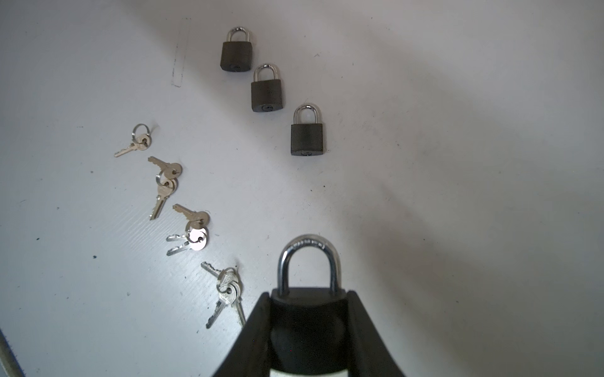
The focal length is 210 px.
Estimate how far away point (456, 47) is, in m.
0.235
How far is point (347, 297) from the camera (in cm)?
8.8
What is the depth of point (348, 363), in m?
0.083
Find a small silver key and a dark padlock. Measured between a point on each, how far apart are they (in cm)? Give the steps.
Small silver key: at (143, 140), depth ~ 22.4 cm
Dark padlock: at (236, 59), depth ~ 23.0 cm
Gap in the image plane ~ 12.8 cm
Depth gap = 23.0 - 22.4 = 0.6 cm
Distance = sqrt(gap in the image plane**2 + depth gap**2) = sqrt(12.8**2 + 0.6**2) = 12.8 cm
